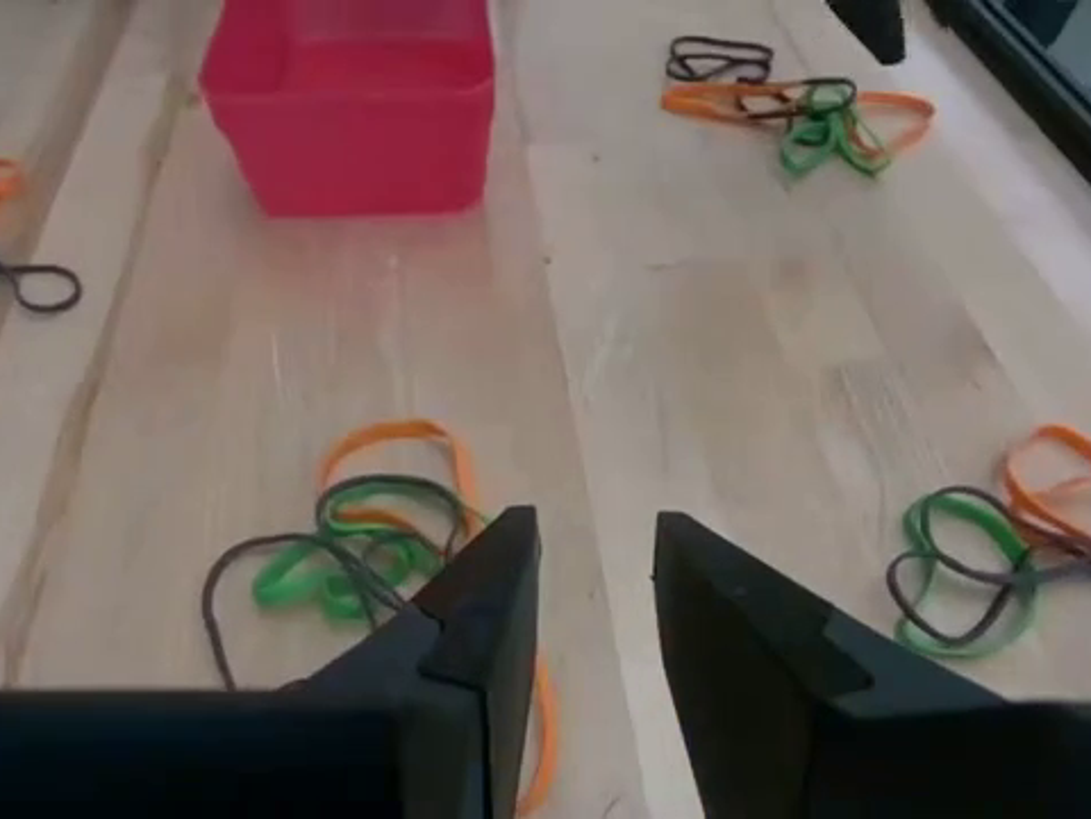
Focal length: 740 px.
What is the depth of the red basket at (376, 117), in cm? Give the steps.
Physical size ~ 11.8 cm
Edges: (210, 108), (492, 108)
Size in pixels = 492 - 210 = 282 px
Depth = focal length * physical size / size in pixels = 740 * 11.8 / 282 = 31.0 cm
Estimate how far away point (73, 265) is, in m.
0.336
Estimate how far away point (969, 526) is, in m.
0.269
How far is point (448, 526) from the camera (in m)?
0.262
